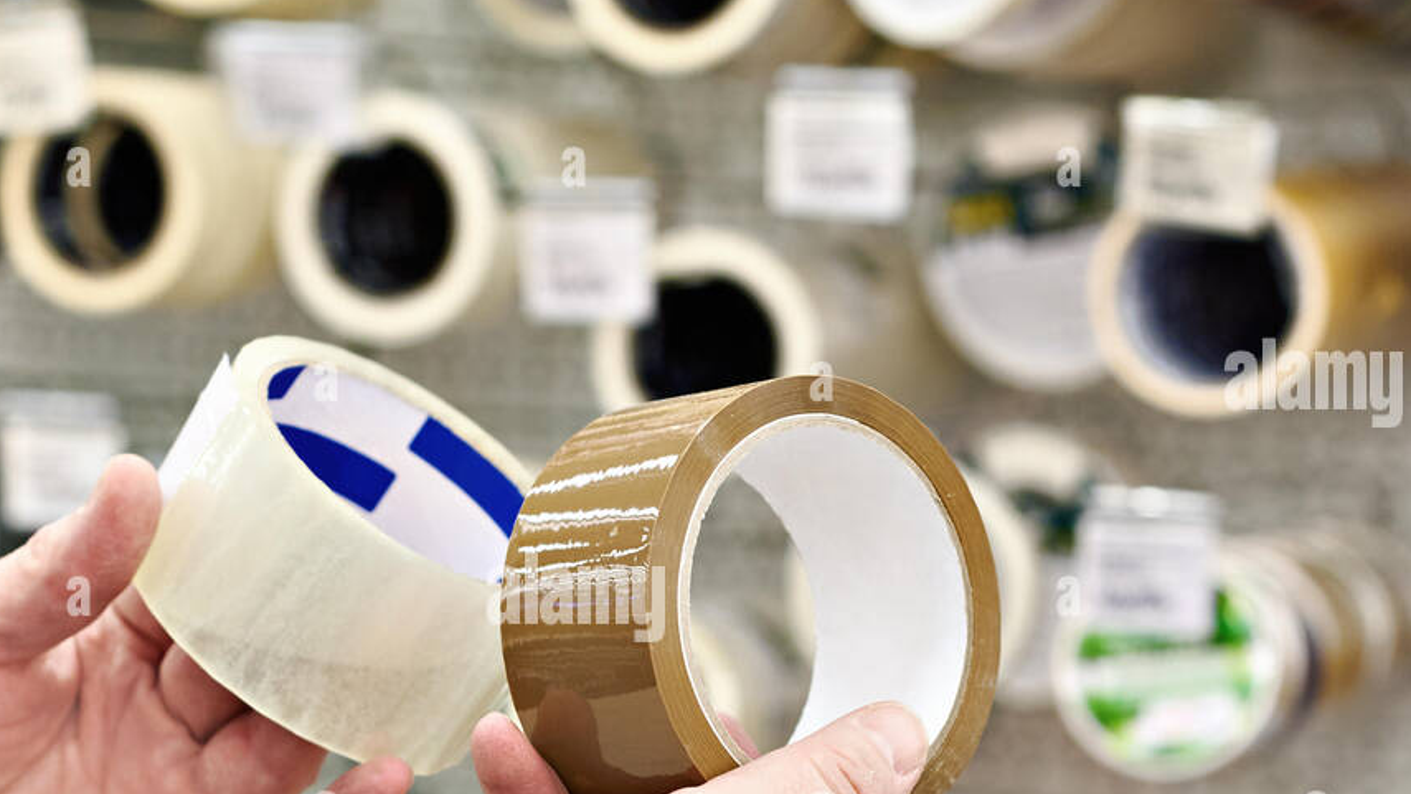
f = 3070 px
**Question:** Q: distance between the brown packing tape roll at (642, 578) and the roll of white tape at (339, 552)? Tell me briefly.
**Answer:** approx 7.9 centimetres

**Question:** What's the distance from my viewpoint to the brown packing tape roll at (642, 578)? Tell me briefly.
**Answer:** Estimated at 60.9 centimetres.

